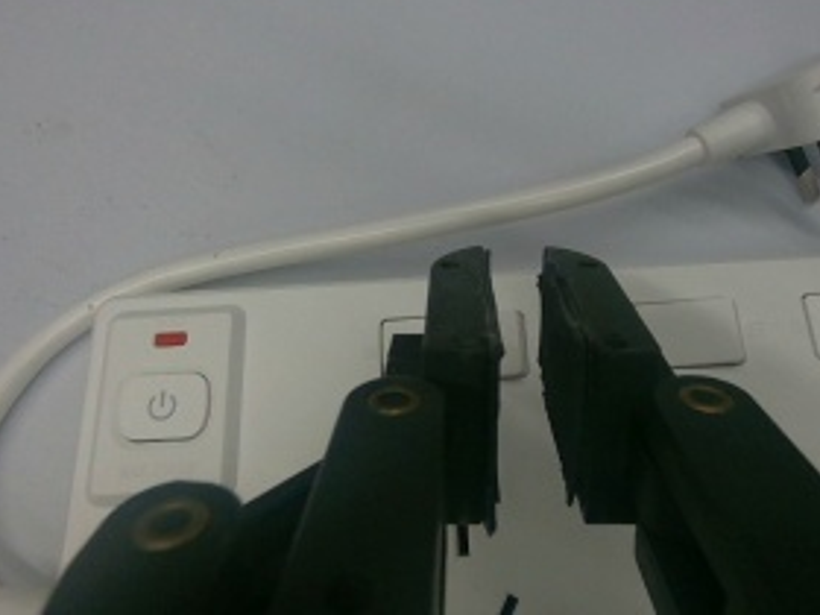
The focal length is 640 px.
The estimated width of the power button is 1.3 cm.
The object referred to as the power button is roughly 1.8 cm long.
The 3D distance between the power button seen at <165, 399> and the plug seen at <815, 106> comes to 15.0 cm.
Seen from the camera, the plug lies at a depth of 13.8 cm.
